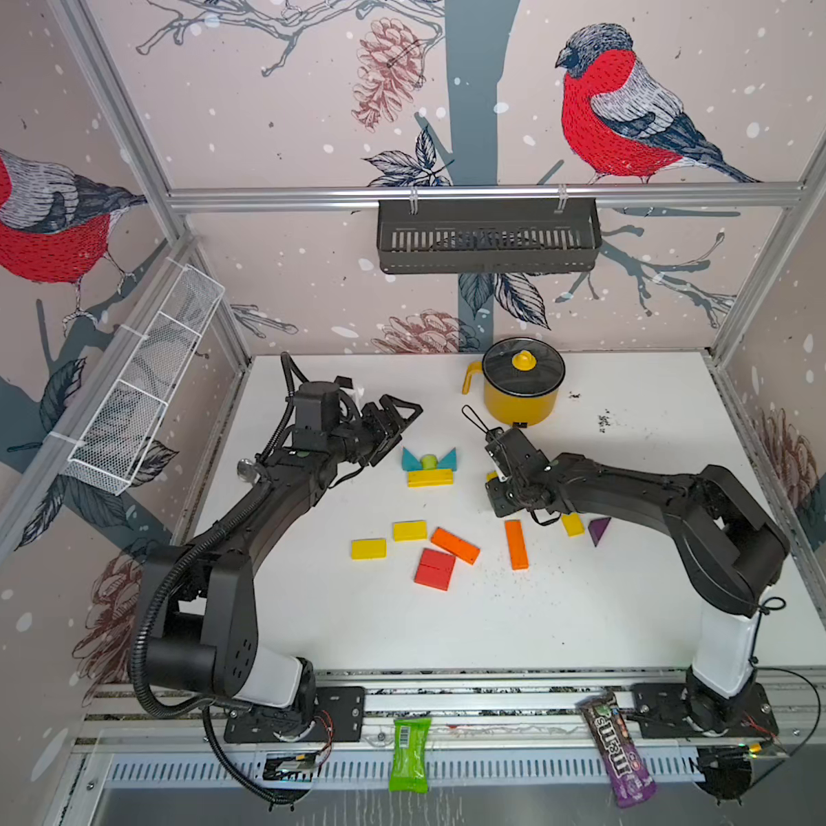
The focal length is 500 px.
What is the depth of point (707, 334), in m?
1.223
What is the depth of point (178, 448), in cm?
103.3
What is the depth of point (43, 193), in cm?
70.3
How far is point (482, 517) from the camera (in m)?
0.960
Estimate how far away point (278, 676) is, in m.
0.606
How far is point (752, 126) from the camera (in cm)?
87.1
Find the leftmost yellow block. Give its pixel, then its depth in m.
(361, 548), 0.913 m
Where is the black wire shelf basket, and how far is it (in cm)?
(453, 235), 107.5 cm
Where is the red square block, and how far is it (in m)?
(435, 568), 0.907 m
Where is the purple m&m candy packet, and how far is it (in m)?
(632, 783), 0.682 m
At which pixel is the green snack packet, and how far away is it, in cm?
(411, 736), 71.5 cm
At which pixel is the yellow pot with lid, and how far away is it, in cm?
(522, 378), 106.3 cm
